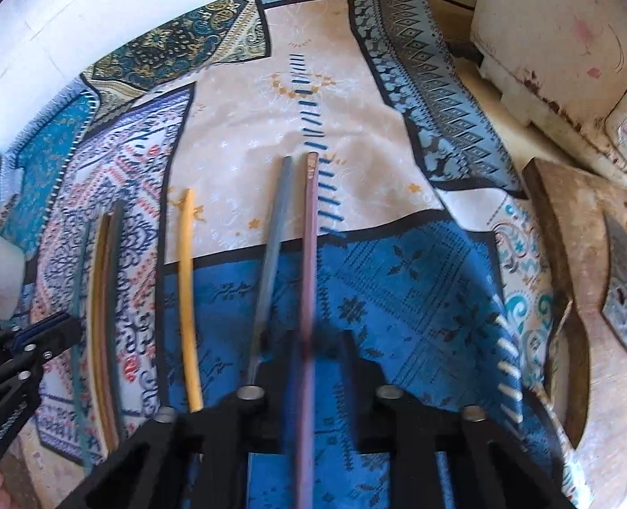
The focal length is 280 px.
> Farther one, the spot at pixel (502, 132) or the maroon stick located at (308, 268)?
the spot at pixel (502, 132)
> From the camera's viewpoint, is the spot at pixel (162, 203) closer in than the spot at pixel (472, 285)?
no
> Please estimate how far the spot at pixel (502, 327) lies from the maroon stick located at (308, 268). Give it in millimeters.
around 95 mm
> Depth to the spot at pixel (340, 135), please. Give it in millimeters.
around 165 mm
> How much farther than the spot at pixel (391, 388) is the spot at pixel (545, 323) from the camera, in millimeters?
around 37 mm
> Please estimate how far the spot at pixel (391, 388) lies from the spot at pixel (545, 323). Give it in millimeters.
around 116 mm
